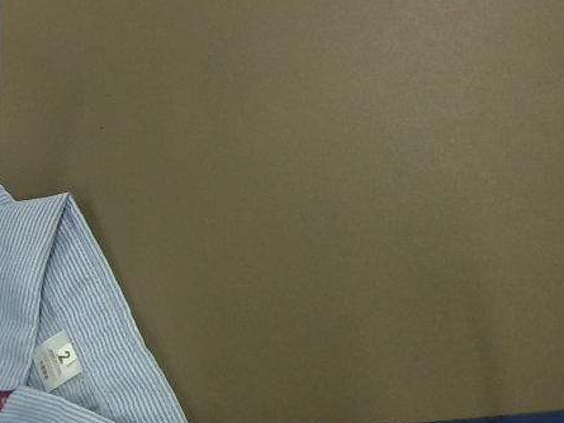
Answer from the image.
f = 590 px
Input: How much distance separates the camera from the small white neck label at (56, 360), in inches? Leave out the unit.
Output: 12.5
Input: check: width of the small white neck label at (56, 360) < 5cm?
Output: yes
